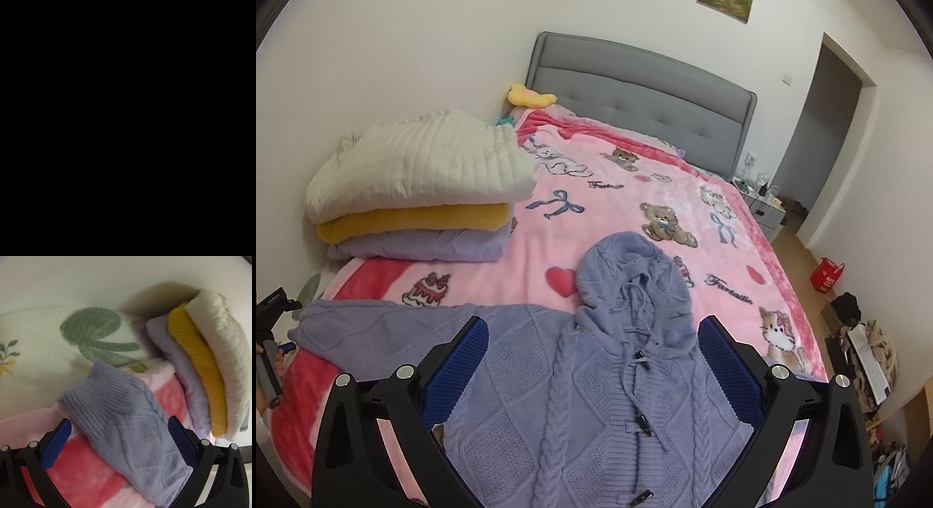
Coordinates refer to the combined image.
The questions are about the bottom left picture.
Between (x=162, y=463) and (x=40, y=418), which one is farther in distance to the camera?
(x=162, y=463)

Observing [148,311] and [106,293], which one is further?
[148,311]

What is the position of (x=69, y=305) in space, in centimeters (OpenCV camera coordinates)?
(-10.3, -14.4, 16.9)

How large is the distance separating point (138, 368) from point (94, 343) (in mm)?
86

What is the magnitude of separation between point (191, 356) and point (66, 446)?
0.948ft

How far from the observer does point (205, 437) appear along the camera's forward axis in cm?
37.4

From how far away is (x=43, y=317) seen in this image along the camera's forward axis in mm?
136

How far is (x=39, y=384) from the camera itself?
0.116 m

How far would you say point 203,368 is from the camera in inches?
9.57

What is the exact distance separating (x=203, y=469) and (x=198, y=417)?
0.361 metres

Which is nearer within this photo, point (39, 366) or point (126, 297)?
point (39, 366)

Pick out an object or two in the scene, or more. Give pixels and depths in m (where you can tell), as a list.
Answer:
- sleeve (122, 420): 0.133 m
- cream floral blanket (15, 363)

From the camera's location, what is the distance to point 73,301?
0.550ft

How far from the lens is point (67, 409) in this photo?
0.109 m

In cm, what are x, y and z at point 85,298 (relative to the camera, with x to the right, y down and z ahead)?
(-7.3, -15.7, 17.4)

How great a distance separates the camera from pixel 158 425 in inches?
6.81

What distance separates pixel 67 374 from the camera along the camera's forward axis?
0.145 meters

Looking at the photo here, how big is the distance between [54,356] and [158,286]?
244mm
